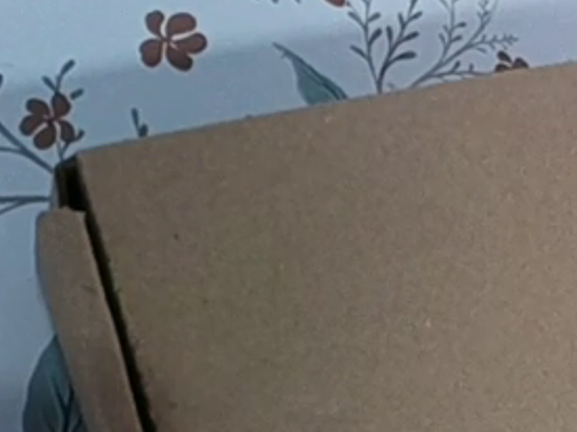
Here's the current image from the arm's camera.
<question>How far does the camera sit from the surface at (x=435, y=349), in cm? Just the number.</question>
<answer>11.3</answer>
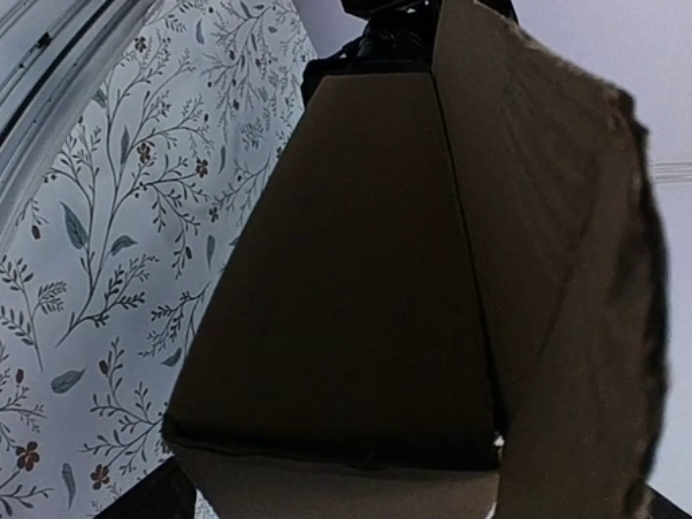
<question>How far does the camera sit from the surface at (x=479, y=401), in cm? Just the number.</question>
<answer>6.6</answer>
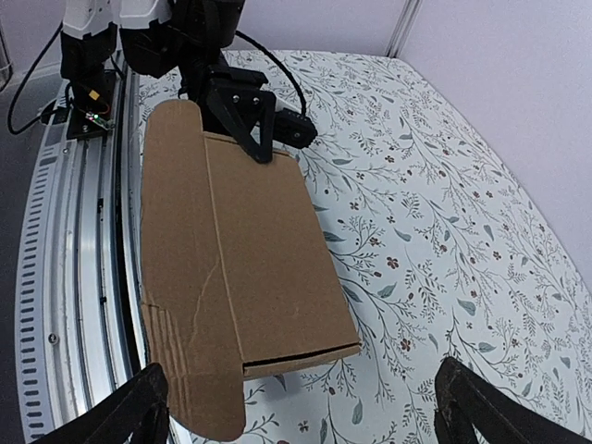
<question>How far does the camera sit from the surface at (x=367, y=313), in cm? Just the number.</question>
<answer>33.2</answer>
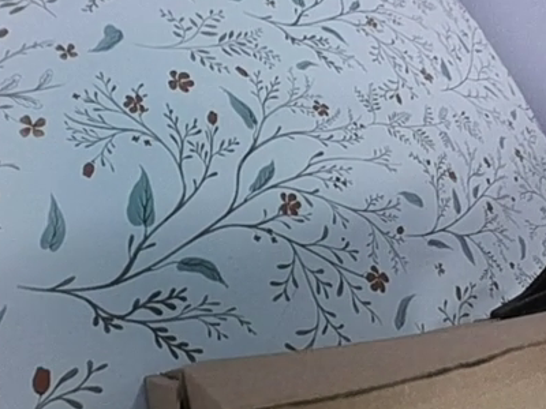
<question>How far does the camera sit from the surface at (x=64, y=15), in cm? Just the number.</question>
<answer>23.8</answer>
